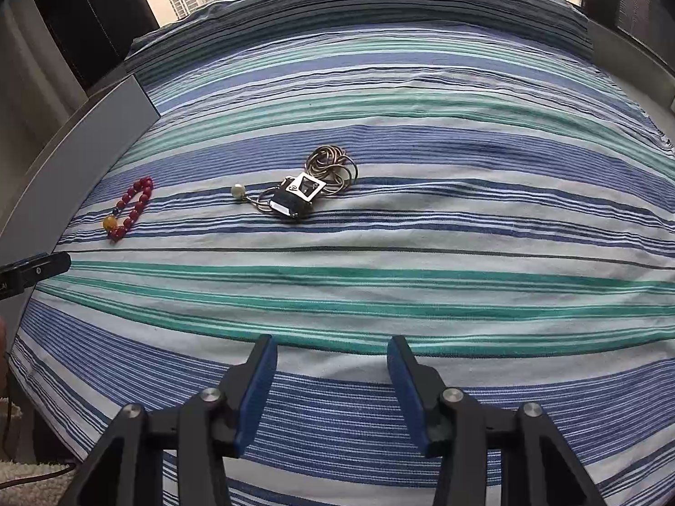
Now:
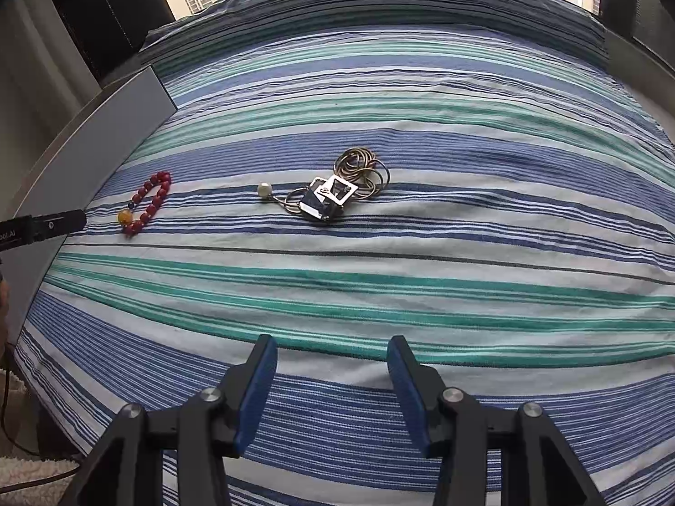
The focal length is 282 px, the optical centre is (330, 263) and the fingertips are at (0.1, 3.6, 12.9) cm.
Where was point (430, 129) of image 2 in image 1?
[402, 123]
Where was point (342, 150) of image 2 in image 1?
[313, 148]
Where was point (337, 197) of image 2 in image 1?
[306, 194]
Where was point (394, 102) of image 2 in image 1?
[368, 99]
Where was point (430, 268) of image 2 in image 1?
[398, 260]
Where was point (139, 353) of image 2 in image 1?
[123, 353]
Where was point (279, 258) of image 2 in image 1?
[251, 256]
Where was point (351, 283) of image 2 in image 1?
[318, 277]
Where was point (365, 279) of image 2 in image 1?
[332, 273]
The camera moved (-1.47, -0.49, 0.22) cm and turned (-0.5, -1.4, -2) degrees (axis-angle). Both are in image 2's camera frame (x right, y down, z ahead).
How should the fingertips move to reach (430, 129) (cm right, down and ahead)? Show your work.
In image 1: (402, 123)
Lens distortion: too large to triangulate
Estimated depth ≈ 20.9 cm
Right of the camera ≈ 8.4 cm
Down from the camera ≈ -11.4 cm
Offset = (right, down, depth) - fingertips = (8.4, -11.4, 20.9) - (0.1, 3.6, 12.9) = (8.3, -15.0, 8.0) cm
Between the fingers? no
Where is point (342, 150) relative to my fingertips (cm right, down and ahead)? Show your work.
In image 1: (313, 148)
Lens distortion: too large to triangulate
Estimated depth ≈ 21.3 cm
Right of the camera ≈ 0.9 cm
Down from the camera ≈ -9.1 cm
Offset = (right, down, depth) - fingertips = (0.9, -9.1, 21.3) - (0.1, 3.6, 12.9) = (0.8, -12.7, 8.4) cm
Between the fingers? no
